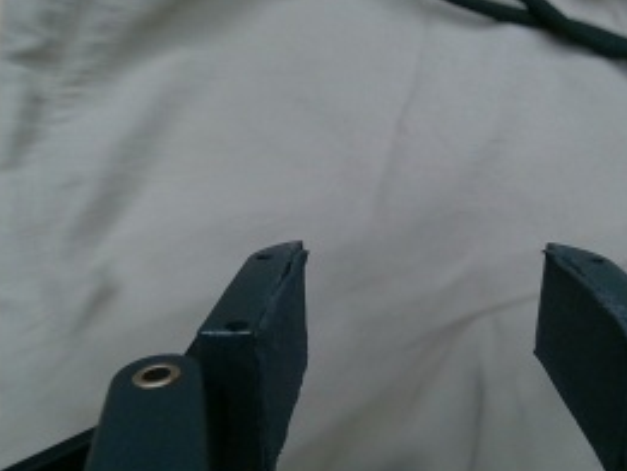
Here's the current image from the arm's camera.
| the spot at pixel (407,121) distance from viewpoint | 16.9 cm |
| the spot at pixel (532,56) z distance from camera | 17.9 cm |
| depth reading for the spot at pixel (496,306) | 14.4 cm |
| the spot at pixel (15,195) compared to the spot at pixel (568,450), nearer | The spot at pixel (568,450) |
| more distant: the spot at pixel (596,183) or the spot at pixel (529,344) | The spot at pixel (596,183) |
